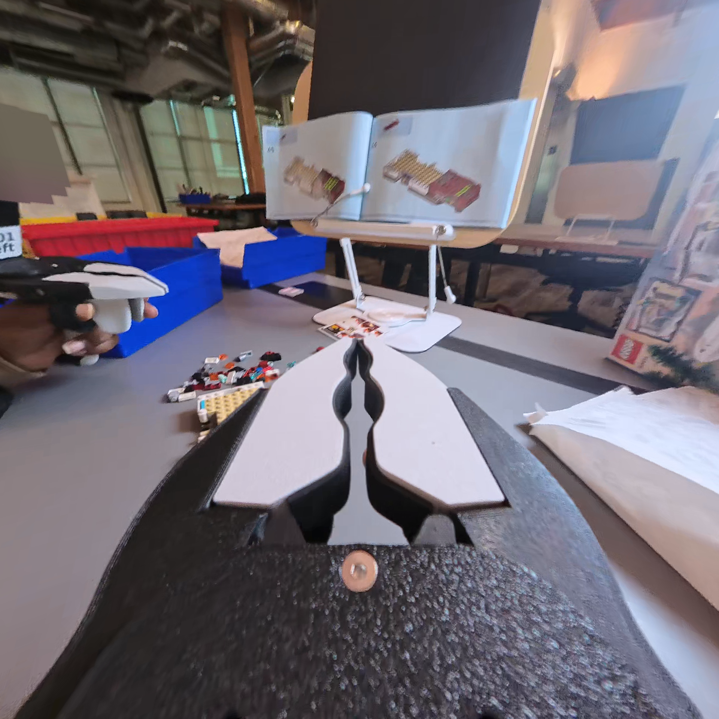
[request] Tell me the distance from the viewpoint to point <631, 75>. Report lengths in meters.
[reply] 3.913 m
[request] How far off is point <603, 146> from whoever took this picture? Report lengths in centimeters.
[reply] 117.2 cm
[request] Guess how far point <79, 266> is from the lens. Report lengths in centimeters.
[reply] 30.5 cm
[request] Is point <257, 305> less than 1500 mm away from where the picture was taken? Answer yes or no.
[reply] yes
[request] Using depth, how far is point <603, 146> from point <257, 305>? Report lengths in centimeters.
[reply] 147.1 cm
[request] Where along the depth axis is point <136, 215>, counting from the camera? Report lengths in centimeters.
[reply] 97.6 cm
